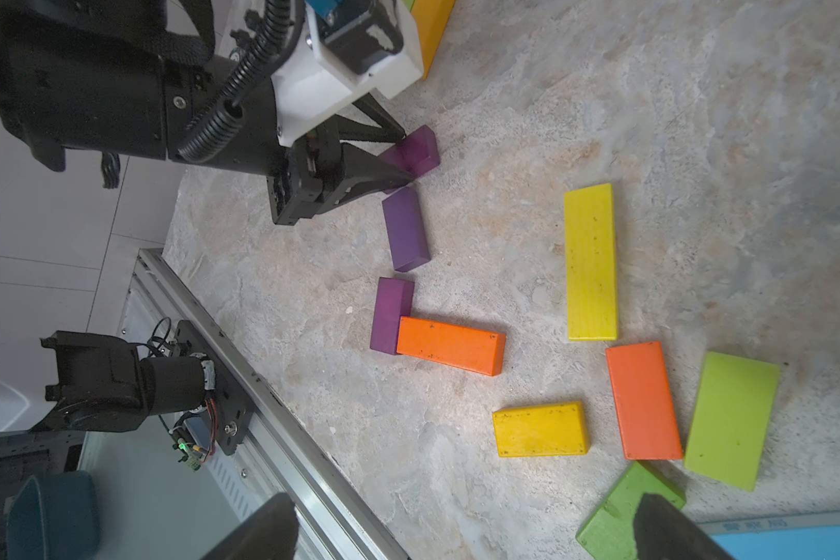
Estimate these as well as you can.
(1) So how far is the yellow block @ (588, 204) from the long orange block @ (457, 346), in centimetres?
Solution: 12.9 cm.
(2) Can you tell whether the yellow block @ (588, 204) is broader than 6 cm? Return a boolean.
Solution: False
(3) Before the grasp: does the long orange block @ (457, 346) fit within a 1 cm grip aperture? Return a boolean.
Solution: False
